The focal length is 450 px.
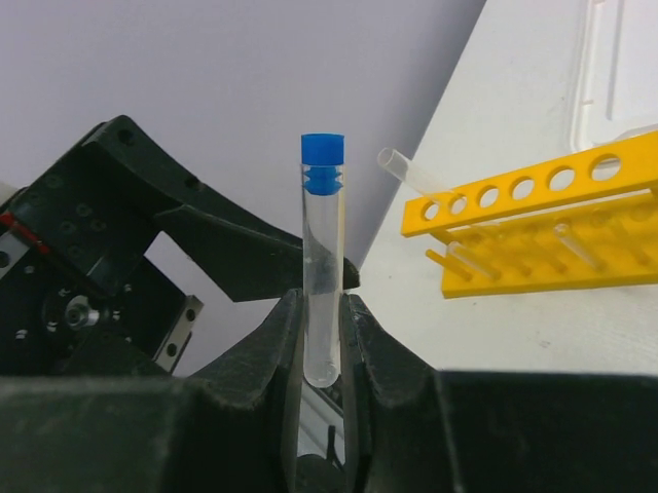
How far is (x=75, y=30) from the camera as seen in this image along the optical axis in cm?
44.9

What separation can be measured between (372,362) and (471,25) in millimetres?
764

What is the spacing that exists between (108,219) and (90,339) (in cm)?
4.8

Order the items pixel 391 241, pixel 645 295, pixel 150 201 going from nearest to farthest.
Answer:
pixel 150 201, pixel 645 295, pixel 391 241

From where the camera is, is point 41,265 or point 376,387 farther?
point 41,265

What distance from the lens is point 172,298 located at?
21.3cm

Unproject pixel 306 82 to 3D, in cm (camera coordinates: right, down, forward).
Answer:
(-2.9, -21.7, 59.1)

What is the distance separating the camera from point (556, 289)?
40.1 centimetres

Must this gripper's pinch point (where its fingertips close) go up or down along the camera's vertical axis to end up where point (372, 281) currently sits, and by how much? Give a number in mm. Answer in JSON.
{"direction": "down", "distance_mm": 30}

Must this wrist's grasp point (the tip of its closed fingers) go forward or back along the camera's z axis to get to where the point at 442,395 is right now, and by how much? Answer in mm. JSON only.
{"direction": "back", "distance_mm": 115}

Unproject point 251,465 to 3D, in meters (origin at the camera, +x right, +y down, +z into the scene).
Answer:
(-0.010, 0.027, 0.055)

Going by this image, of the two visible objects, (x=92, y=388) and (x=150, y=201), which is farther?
(x=150, y=201)

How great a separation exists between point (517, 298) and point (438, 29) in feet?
1.512

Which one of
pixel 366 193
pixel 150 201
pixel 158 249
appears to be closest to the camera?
pixel 150 201

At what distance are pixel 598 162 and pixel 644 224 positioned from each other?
7.6cm

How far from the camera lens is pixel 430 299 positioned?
20.24 inches

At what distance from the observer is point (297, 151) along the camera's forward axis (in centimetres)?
60.4

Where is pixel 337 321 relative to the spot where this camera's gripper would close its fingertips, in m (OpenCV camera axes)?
(0.005, 0.007, 0.001)

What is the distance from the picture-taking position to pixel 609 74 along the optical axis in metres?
0.445

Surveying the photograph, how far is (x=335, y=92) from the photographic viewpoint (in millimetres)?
616

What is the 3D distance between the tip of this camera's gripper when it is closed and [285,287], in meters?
0.055

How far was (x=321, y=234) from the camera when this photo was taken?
0.452 feet

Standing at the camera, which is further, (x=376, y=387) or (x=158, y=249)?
(x=158, y=249)

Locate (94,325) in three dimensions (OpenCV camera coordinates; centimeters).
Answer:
(-9.1, 3.0, 17.2)

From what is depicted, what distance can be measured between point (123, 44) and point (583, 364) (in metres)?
0.541

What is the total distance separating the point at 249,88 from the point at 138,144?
400mm

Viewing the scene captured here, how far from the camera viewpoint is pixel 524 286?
1.367 ft
